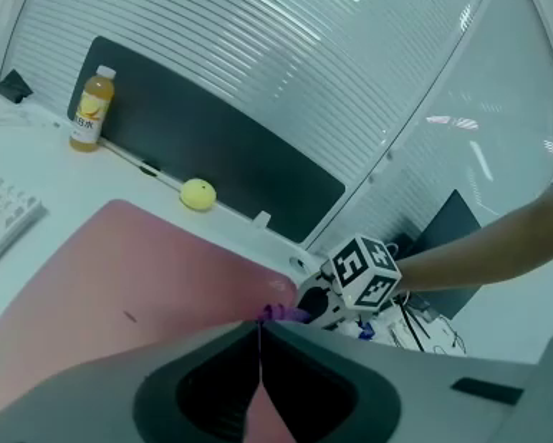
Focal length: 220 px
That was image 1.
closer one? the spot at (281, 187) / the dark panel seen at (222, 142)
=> dark panel seen at (222, 142)
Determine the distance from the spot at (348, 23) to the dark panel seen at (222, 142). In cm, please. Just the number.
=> 47.2
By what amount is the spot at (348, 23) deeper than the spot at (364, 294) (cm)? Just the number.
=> 17.9
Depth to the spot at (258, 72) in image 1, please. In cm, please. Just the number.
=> 47.7
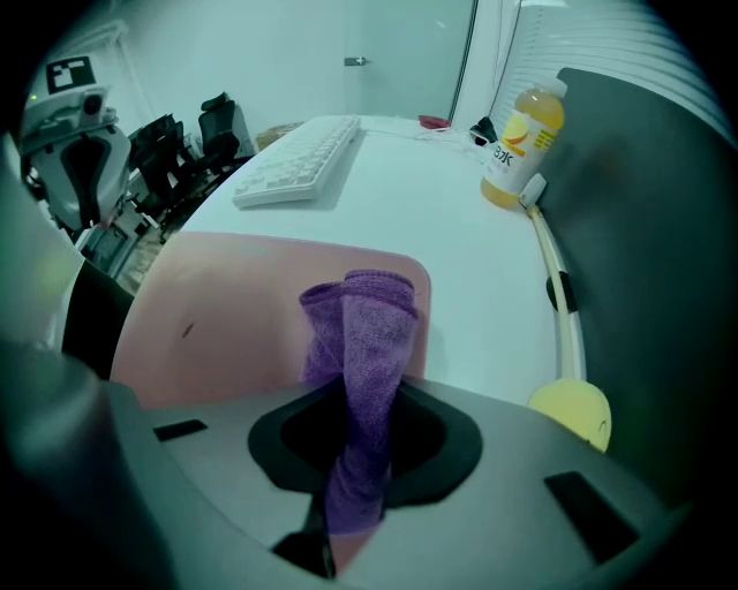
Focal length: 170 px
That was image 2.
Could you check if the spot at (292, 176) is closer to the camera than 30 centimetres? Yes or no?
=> Yes
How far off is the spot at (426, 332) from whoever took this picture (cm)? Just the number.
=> 13.6
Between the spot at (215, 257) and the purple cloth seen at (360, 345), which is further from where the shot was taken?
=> spot at (215, 257)
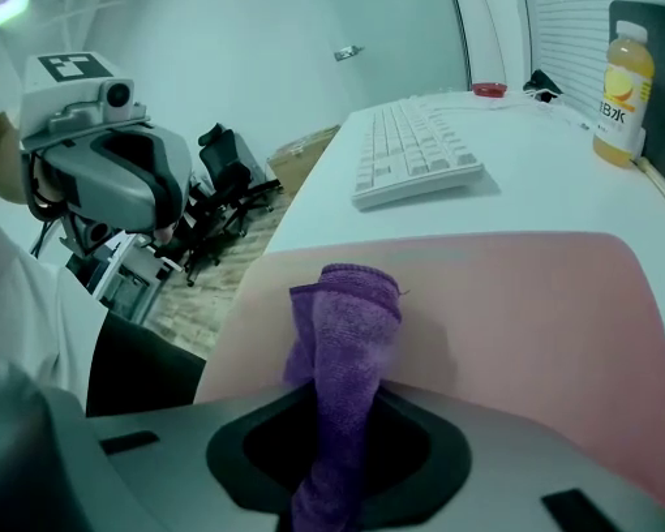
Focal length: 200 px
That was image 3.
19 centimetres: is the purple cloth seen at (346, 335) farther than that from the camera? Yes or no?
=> No
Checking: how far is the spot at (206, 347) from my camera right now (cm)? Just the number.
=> 127.3
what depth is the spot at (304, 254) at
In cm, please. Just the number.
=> 20.6
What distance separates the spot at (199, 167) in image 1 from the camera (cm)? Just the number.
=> 53.4
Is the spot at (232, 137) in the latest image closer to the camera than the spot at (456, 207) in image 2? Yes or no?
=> No
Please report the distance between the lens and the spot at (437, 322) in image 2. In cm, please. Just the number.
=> 14.2
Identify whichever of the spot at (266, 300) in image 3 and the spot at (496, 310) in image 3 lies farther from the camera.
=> spot at (266, 300) in image 3
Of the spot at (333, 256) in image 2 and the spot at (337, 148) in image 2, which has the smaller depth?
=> spot at (333, 256) in image 2
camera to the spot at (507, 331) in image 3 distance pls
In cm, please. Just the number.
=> 8.9
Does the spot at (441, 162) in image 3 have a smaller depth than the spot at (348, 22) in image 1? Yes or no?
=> Yes
